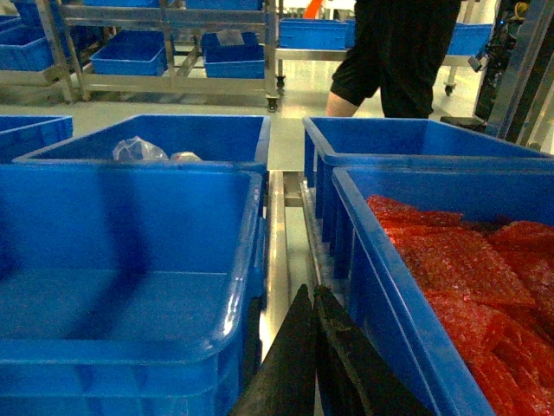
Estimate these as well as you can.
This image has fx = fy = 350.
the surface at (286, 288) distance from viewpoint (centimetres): 46
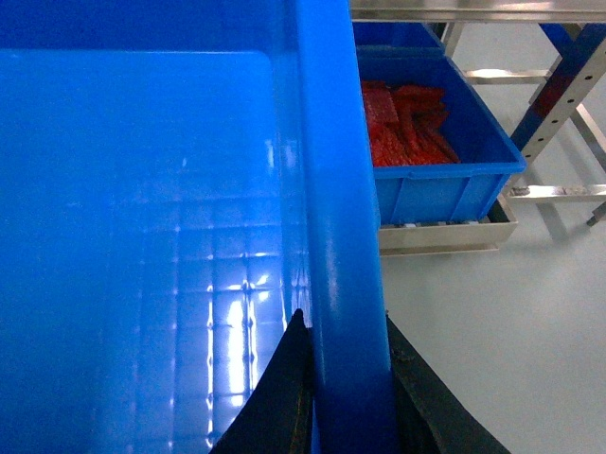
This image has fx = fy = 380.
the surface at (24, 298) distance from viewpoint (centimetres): 23
